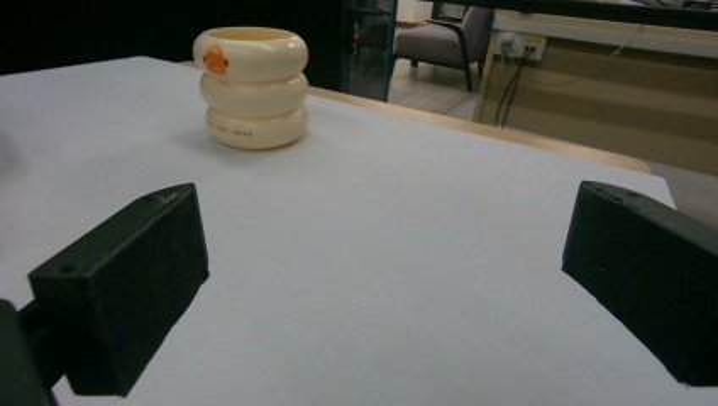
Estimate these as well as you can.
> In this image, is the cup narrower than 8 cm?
No
